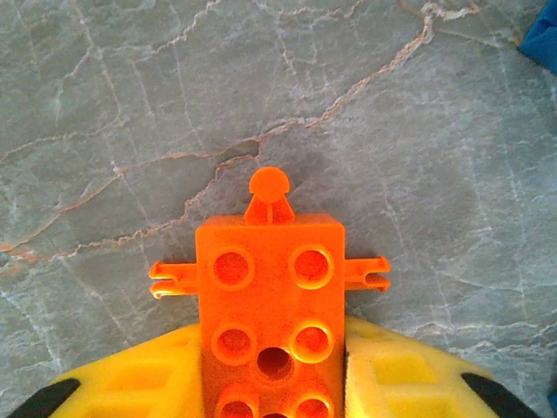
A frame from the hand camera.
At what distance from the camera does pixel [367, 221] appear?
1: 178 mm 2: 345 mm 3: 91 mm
3
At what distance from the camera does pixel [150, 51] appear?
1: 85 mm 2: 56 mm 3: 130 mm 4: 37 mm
1
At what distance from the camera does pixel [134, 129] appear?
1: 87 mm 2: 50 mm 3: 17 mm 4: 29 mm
1
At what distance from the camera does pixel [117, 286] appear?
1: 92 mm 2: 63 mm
1
